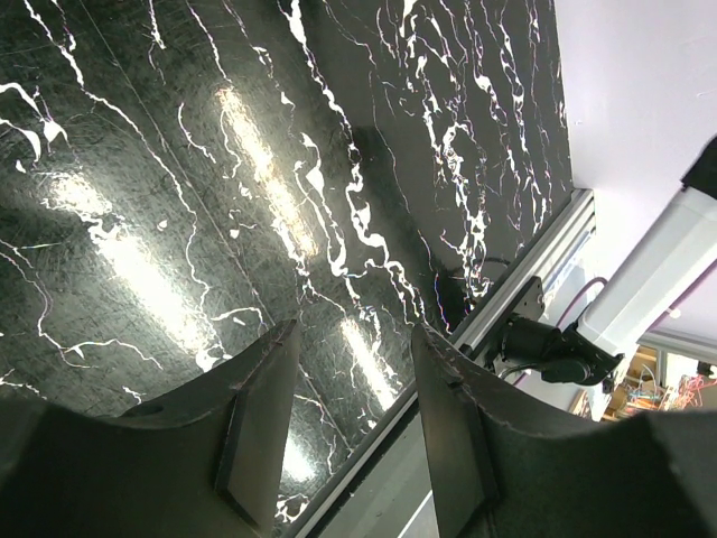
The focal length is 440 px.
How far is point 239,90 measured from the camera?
0.287 metres

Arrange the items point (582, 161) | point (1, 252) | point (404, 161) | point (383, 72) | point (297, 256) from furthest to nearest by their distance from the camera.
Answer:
1. point (582, 161)
2. point (404, 161)
3. point (383, 72)
4. point (297, 256)
5. point (1, 252)

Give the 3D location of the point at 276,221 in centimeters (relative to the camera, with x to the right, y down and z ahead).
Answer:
(-6.3, -3.9, 32.5)

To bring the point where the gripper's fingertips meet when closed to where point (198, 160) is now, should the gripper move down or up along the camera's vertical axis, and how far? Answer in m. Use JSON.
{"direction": "up", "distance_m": 0.091}

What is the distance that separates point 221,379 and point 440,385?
48mm

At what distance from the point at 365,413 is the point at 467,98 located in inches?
13.37

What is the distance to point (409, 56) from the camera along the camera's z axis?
15.20 inches

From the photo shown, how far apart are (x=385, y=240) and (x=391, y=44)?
0.169 meters

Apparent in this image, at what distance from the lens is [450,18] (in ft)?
1.354

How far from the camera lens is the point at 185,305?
29.0cm

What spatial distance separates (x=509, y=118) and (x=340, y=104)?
0.852 feet

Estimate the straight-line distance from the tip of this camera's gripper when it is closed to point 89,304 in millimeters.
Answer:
186

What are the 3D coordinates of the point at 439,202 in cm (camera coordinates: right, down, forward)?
(8.2, -7.3, 45.4)

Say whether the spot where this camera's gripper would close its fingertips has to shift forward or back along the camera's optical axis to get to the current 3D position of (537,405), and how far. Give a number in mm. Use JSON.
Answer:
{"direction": "back", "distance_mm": 72}

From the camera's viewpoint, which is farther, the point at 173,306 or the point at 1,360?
the point at 173,306

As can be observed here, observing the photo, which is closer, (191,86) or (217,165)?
(191,86)

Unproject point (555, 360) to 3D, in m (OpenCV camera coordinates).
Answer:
(0.232, 0.104, 0.518)

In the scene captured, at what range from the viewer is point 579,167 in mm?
705

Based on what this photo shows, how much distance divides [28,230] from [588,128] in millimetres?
700

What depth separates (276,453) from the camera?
0.115m

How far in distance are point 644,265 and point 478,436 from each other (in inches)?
16.36

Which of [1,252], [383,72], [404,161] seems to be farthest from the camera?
[404,161]

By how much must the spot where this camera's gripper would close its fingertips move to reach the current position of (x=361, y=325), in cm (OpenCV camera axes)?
(0.3, 3.0, 25.9)

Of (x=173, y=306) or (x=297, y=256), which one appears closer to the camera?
(x=173, y=306)

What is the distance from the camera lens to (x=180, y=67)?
0.260m

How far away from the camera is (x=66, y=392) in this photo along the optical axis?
251 mm

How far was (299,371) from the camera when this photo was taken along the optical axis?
36.8 cm
